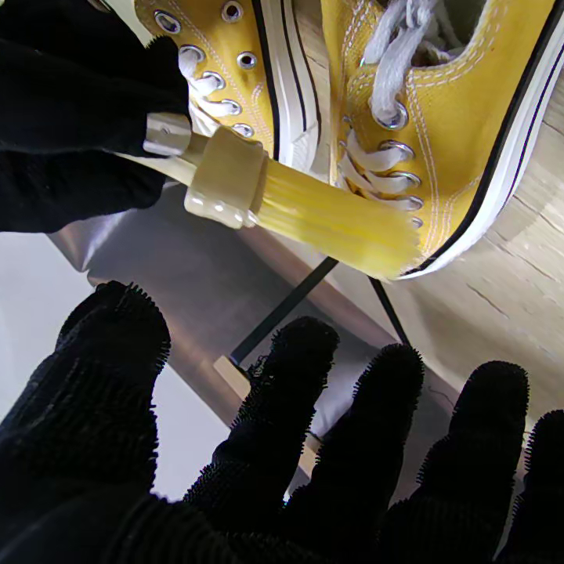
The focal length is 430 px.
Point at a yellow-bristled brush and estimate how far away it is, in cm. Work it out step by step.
Pixel: (248, 193)
Edge pixels: (146, 140), (412, 265)
Span in the image = √((412 − 146)² + (265 − 140)²) = 294 px
Real span ≈ 9.9 cm
Distance from the camera = focal length × real span ÷ span in the image = 430 × 9.9 ÷ 294 = 14.5 cm
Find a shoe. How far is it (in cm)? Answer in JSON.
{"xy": [447, 65], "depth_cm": 10.2}
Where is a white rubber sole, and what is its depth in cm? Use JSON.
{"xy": [523, 130], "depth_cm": 14.2}
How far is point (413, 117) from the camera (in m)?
0.122
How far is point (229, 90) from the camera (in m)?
0.221
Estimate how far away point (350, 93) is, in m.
0.133
